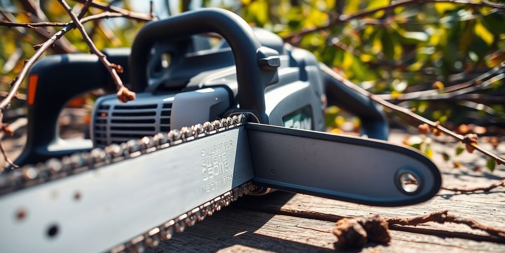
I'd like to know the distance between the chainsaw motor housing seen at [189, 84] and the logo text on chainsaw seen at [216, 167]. 0.132 m.
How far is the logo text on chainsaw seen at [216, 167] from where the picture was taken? 0.379 m.
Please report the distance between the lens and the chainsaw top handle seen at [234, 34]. 0.437 m.
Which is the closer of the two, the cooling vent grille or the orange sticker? The cooling vent grille.
